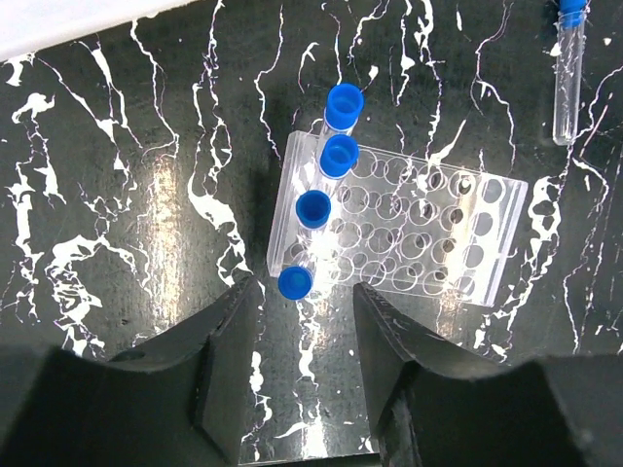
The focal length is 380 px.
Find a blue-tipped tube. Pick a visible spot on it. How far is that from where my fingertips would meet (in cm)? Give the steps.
Where the fingertips would meet: at (307, 286), depth ~ 14.9 cm
Blue-tipped tube: at (571, 18), depth ~ 22.1 cm
Forward = object depth - fingertip depth = 22.1 - 14.9 = 7.2 cm
Right of the fingertips ~ 15.4 cm
Down from the fingertips ~ -14.8 cm
Total distance = sqrt(forward**2 + right**2 + down**2) = sqrt(7.2**2 + 15.4**2 + (-14.8)**2) = 22.5 cm
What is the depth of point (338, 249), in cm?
23.5
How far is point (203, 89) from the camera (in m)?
0.20
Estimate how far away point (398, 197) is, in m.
0.23
